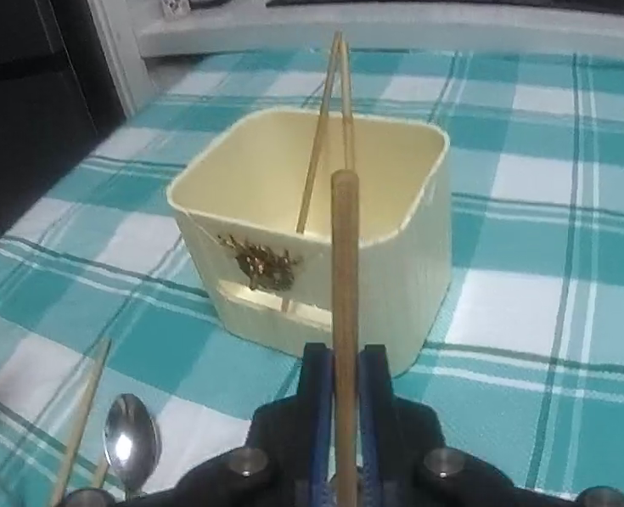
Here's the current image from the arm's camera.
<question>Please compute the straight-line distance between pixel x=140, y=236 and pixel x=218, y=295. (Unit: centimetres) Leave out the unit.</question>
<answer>19.1</answer>
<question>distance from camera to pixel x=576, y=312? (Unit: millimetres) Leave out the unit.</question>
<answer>348</answer>
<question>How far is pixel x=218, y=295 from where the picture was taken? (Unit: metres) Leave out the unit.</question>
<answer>0.361</answer>
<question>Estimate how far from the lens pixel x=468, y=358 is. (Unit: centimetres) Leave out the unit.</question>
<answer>34.1</answer>
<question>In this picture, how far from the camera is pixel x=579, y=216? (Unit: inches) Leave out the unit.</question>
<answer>16.6</answer>
